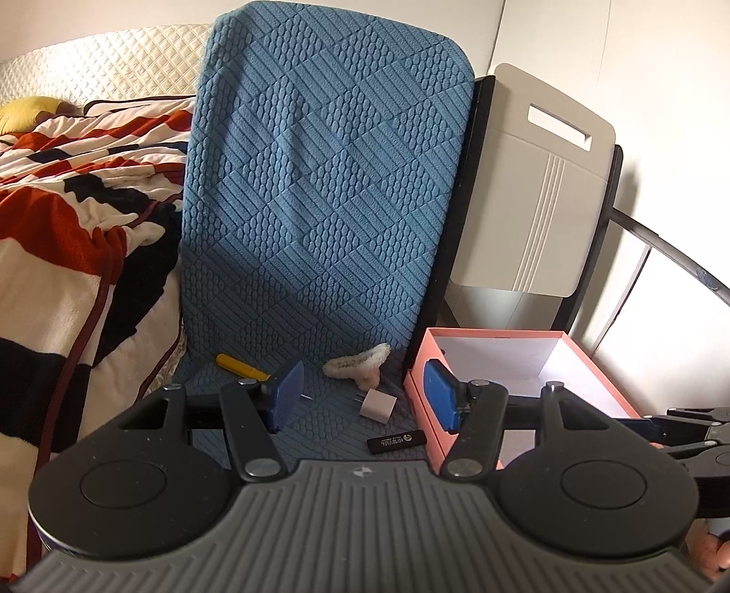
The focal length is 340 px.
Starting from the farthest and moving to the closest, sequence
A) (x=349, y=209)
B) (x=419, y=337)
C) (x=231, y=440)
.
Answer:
(x=419, y=337)
(x=349, y=209)
(x=231, y=440)

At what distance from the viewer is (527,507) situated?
0.05 meters

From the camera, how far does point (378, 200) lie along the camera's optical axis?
439mm

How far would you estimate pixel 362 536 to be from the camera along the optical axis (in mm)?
44

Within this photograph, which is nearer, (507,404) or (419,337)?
(507,404)

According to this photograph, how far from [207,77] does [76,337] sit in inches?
12.99

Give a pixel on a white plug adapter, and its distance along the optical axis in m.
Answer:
(378, 404), 0.467 m

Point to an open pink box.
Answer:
[574, 372]

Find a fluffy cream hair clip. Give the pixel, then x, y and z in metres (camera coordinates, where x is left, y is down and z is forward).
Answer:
[358, 363], at (0.008, 0.112, 0.514)

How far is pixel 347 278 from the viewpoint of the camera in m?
0.48

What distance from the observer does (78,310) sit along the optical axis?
245mm

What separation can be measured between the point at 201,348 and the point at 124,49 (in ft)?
4.35

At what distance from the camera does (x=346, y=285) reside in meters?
0.48

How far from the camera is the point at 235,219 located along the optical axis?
421mm

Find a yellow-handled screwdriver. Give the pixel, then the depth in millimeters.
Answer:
(240, 366), 476 millimeters

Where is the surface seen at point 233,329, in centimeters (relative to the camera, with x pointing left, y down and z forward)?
(19.4, 5.8, 48.3)

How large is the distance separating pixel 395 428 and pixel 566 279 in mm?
407

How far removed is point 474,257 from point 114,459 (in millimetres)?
497

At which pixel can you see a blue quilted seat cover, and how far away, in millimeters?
(320,183), 420 millimeters

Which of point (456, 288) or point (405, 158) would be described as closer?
point (405, 158)

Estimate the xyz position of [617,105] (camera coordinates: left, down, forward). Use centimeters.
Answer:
(-62.5, -45.5, 57.6)

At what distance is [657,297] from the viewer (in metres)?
0.49
